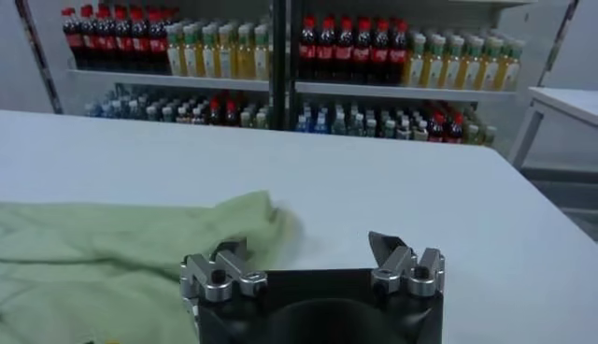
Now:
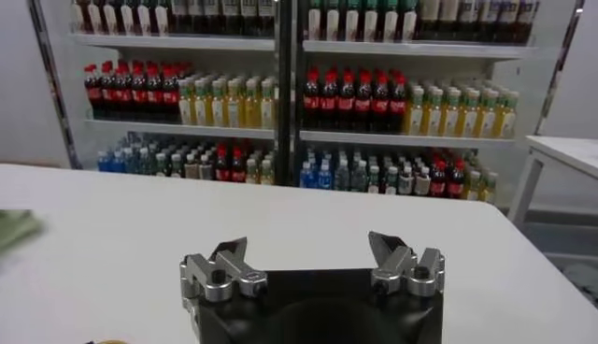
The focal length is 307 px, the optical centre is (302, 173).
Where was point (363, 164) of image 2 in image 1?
[360, 117]
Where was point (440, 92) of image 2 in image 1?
[443, 40]
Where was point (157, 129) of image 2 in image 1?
[145, 80]
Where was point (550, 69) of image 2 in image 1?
[560, 16]
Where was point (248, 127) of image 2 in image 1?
[241, 78]
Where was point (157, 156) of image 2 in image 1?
[147, 110]
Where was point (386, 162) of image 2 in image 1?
[383, 115]
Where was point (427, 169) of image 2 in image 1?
[425, 123]
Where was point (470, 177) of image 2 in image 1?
[468, 131]
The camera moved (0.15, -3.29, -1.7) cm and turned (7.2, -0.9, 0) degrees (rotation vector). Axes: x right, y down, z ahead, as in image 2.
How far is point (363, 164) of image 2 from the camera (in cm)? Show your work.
Match in image 1: (360, 117)
Lens distortion: small
With the camera's turn undone = (360, 117) rotated by (-7.2, 0.9, 0) degrees = (364, 156)
Parallax in y = 156 - 164 = -8 px, too small to triangulate
Depth ≈ 133.6 cm
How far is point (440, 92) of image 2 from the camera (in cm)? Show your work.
Match in image 1: (443, 40)
Lens distortion: small
With the camera's turn undone = (443, 40) rotated by (-7.2, 0.9, 0) degrees = (442, 83)
Parallax in y = 83 - 92 = -9 px, too small to triangulate
Depth ≈ 121.8 cm
